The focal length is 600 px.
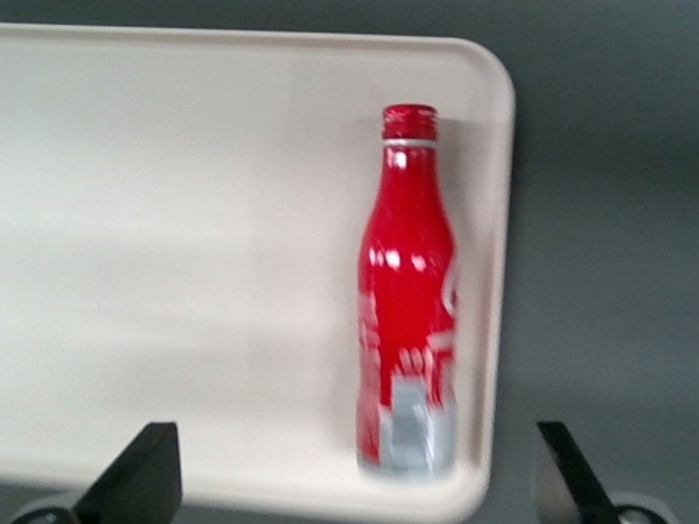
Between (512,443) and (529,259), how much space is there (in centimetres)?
10.9

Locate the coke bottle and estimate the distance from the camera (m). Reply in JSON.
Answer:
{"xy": [409, 306], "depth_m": 0.311}

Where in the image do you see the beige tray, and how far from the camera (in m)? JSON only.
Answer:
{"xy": [116, 242], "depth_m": 0.370}

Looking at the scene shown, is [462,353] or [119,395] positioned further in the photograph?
[119,395]

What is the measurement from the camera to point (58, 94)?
367mm

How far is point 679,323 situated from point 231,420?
0.27m

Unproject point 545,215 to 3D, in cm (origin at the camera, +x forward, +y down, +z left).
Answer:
(33.9, -2.7, -11.3)

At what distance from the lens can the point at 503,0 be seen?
0.33 meters

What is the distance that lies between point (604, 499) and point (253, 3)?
328mm

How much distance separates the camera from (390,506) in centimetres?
36.5

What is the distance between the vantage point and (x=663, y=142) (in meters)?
0.33

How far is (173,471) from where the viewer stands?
0.14 m

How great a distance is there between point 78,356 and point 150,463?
0.28 metres

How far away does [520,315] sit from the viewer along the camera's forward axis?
34.6 cm

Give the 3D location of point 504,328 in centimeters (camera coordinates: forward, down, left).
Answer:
(34.8, 3.8, -9.1)

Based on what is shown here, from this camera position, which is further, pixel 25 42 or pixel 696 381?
pixel 25 42

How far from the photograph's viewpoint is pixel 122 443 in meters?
0.38

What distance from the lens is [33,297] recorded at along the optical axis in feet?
1.25

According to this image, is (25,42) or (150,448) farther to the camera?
(25,42)
